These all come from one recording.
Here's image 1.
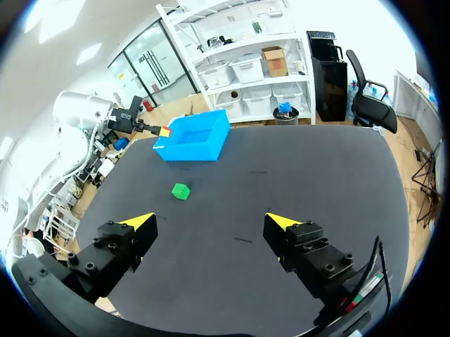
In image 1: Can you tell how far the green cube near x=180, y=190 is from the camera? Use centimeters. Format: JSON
{"answer_cm": 35.7}
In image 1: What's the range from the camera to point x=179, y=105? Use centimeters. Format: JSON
{"answer_cm": 314.6}
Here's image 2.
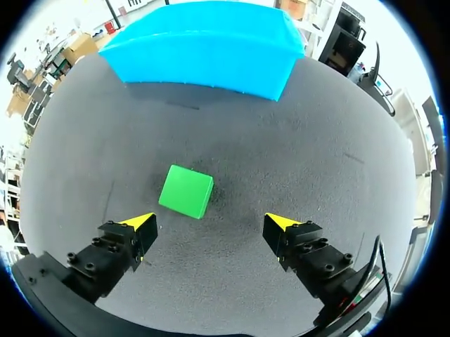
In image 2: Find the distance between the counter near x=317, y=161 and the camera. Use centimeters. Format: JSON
{"answer_cm": 12.0}
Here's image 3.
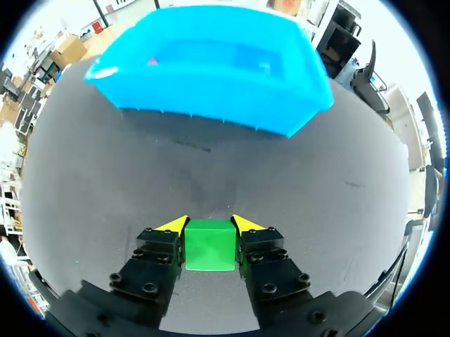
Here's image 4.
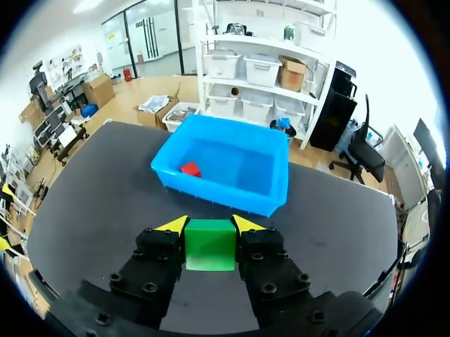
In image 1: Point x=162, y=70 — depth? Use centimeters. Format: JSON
{"answer_cm": 319.1}
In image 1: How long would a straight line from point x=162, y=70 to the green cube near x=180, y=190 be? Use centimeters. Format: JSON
{"answer_cm": 405.3}
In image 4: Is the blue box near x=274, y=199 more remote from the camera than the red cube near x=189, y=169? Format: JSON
{"answer": false}
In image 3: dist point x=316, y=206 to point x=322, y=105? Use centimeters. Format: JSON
{"answer_cm": 10.4}
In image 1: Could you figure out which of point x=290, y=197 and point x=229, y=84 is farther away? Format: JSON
{"answer": "point x=229, y=84"}
